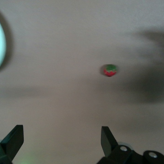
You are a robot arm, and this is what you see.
depth to the strawberry at (110, 70) - 0.35 metres.
the strawberry at (110, 70) physical width - 0.04 metres.
